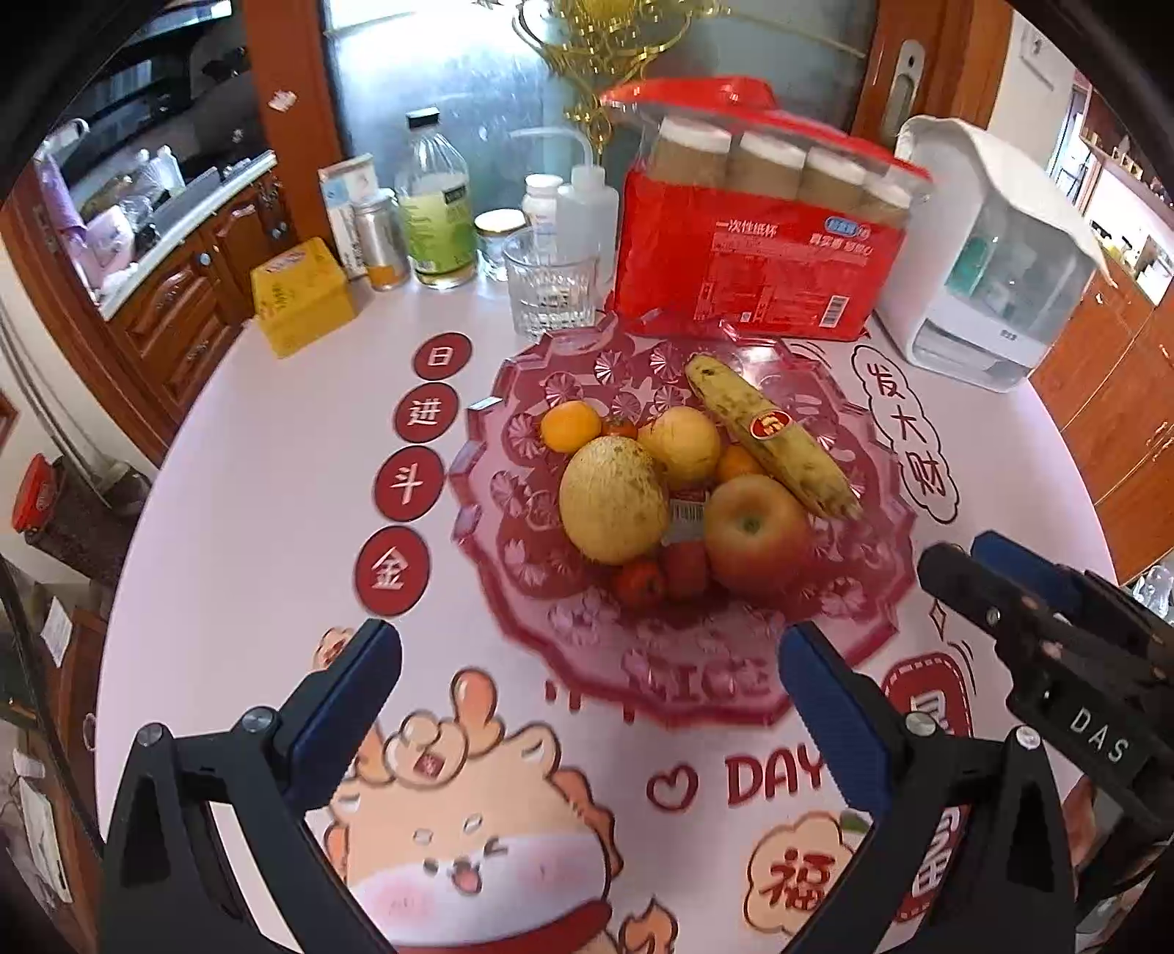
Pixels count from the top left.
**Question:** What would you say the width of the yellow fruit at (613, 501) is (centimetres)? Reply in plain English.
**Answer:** Roughly 5.5cm.

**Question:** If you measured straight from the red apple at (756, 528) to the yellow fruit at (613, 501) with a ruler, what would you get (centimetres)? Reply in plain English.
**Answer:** My estimate is 7.8cm.

